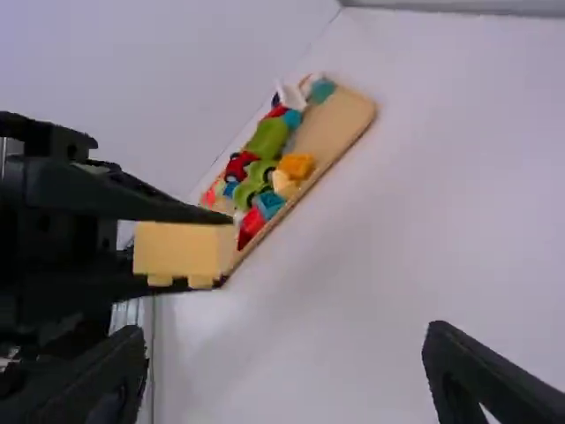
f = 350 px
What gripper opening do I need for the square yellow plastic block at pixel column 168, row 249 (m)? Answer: 0.019 m
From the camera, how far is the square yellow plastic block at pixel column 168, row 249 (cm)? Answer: 13.1 cm
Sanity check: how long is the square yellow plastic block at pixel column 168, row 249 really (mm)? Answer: 39 mm
